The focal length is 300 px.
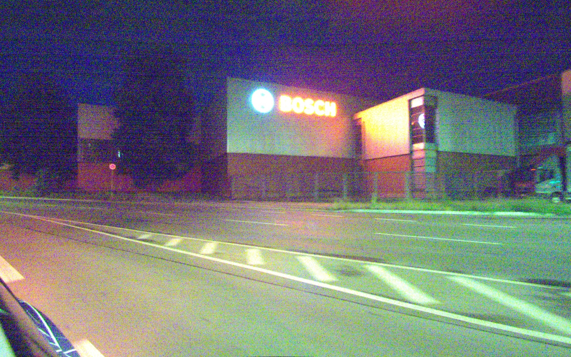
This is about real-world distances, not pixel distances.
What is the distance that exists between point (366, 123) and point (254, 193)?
14.5 meters

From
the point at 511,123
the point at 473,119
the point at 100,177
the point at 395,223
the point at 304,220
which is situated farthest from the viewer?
the point at 100,177

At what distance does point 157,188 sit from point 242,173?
17667 millimetres

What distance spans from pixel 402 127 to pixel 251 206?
54.8 feet

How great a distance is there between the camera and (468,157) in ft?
92.0

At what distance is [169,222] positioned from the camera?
1157 centimetres

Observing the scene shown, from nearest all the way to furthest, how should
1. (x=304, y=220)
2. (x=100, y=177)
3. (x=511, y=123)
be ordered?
(x=304, y=220) → (x=511, y=123) → (x=100, y=177)

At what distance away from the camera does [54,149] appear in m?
42.0

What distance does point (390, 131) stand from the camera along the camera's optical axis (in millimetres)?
29291

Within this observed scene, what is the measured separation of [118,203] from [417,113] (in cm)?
3064

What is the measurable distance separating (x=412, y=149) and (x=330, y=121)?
990 centimetres

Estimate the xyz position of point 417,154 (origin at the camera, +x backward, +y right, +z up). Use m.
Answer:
(-26.75, 12.29, 2.00)

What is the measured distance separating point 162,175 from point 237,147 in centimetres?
1045

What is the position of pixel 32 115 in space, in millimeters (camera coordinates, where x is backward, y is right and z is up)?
(-40949, -34254, 8330)

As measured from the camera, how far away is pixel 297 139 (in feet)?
105

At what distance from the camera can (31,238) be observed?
8.58 metres

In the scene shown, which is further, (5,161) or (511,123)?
(5,161)

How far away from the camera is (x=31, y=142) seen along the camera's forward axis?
134 ft

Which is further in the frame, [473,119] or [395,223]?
[473,119]

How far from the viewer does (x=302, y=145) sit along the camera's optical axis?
32108 mm

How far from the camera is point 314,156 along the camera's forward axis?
3258 centimetres

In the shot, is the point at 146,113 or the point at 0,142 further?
the point at 0,142

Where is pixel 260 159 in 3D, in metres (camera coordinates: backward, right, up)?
(-30.11, -2.04, 1.81)
